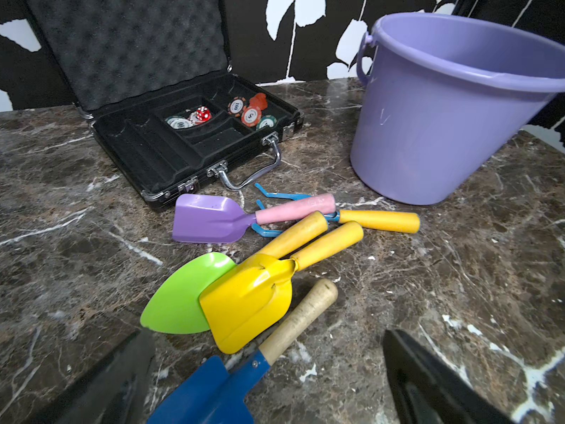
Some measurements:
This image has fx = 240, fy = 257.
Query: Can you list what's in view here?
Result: There is a bucket, an open black case with poker chips and a red die, and several colourful toy garden tools on a marbled surface.
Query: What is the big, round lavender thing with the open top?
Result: A plastic bucket
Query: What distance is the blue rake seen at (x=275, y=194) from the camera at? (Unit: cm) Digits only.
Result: 33.8
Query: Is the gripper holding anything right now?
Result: No, nothing
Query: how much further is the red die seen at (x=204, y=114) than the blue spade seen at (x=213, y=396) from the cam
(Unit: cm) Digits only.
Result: 21.4
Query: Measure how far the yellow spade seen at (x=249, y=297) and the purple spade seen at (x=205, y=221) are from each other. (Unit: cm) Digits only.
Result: 11.0
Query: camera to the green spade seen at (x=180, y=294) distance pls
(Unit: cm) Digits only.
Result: 23.1
